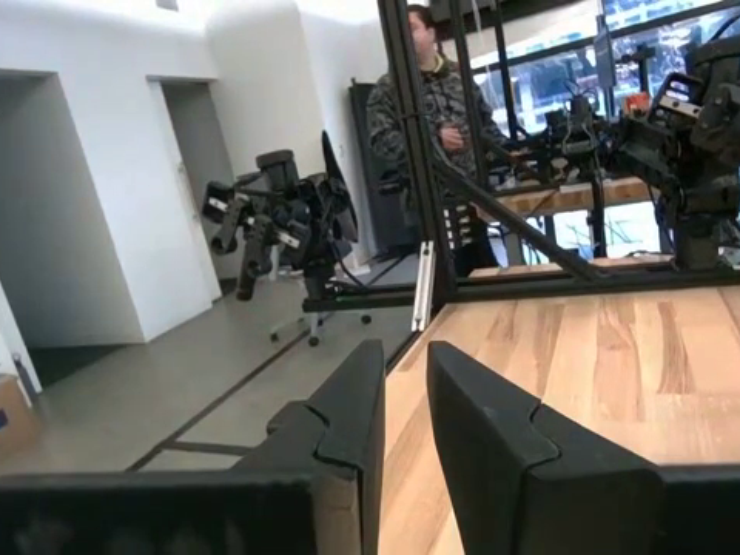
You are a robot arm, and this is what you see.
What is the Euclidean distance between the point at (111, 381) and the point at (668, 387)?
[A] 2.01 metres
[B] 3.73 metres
[B] 3.73 metres
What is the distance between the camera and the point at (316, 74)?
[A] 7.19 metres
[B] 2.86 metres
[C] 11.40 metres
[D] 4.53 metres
[D] 4.53 metres
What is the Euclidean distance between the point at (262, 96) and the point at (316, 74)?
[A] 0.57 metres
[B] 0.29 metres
[A] 0.57 metres
